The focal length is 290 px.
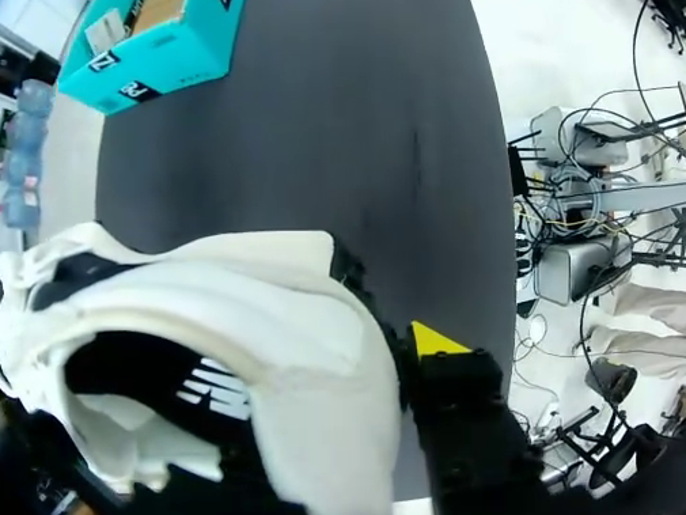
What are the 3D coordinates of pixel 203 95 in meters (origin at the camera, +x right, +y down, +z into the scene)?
(-0.225, -0.236, 0.351)

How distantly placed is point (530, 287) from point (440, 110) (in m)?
0.974

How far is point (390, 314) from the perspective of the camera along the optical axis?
377 mm

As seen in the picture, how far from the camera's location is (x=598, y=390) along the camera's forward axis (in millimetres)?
1033

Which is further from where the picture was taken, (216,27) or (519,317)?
(519,317)

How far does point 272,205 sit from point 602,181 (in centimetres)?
113.5

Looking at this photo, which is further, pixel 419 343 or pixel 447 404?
pixel 419 343

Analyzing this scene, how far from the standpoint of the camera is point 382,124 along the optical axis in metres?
0.348

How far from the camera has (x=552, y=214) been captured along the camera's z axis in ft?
3.012

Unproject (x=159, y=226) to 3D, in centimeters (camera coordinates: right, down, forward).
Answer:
(-28.6, -3.8, 37.5)

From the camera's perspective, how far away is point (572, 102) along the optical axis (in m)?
0.993

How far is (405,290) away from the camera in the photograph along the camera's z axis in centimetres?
37.2

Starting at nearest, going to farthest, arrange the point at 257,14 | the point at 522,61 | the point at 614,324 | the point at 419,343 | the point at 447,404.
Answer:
the point at 447,404
the point at 419,343
the point at 257,14
the point at 522,61
the point at 614,324

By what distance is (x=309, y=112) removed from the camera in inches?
13.76

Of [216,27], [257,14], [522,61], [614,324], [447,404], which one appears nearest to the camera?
[447,404]

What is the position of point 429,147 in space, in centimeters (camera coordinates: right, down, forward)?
(11.5, -14.7, 35.0)

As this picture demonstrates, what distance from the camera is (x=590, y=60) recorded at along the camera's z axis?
37.22 inches

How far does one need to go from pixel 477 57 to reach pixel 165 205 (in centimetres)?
53.7

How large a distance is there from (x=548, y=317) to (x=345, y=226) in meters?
1.305

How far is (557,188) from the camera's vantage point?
921 millimetres

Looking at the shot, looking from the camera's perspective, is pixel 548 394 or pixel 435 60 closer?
pixel 435 60

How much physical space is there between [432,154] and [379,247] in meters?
0.145

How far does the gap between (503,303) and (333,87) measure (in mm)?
396
